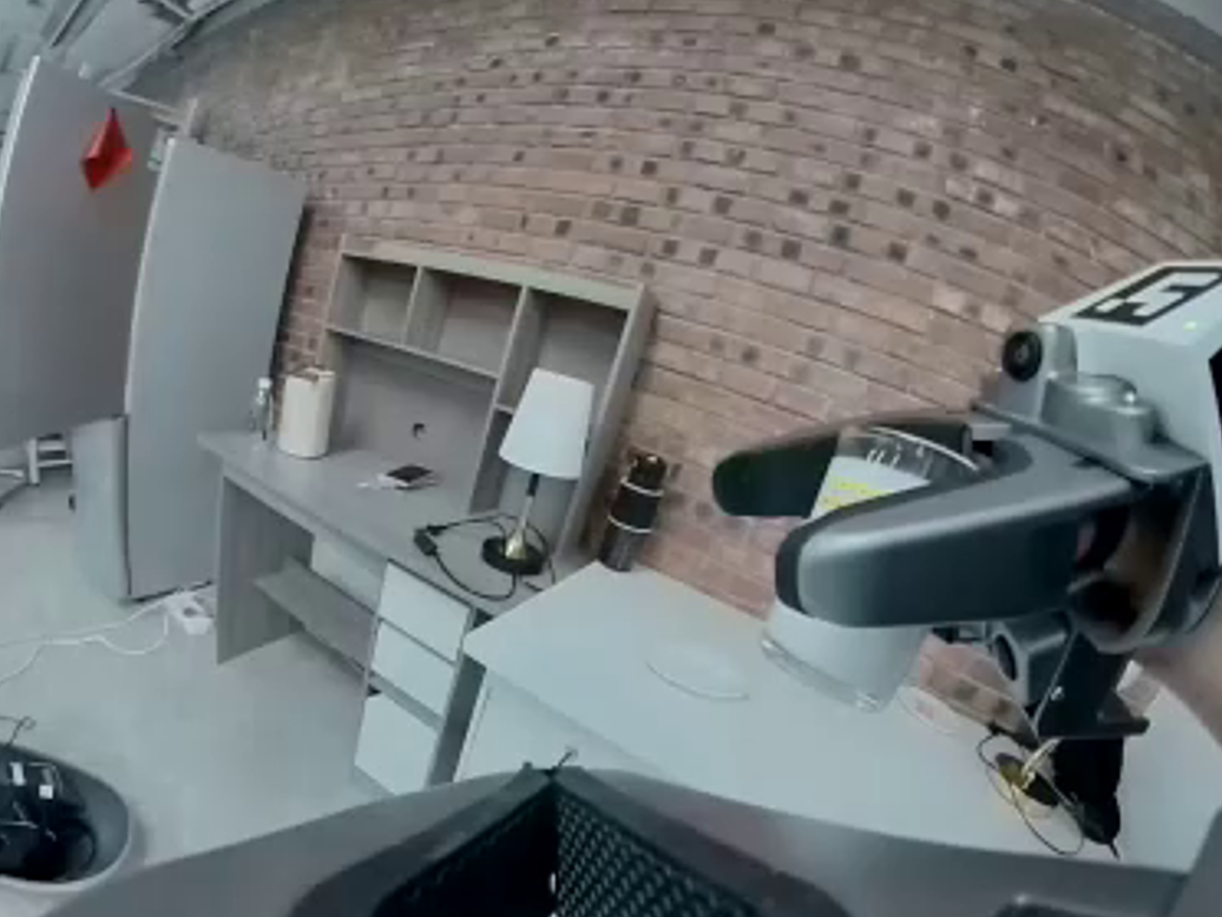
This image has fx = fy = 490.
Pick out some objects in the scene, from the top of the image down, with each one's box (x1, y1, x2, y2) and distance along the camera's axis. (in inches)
- gray partition panel: [125, 138, 302, 598], 47.8 in
- white table lamp: [483, 368, 595, 575], 34.2 in
- white paper towel roll: [276, 368, 335, 460], 46.3 in
- gray desk with shelves: [200, 434, 532, 792], 58.8 in
- black cylindrical bottle: [598, 454, 670, 572], 40.0 in

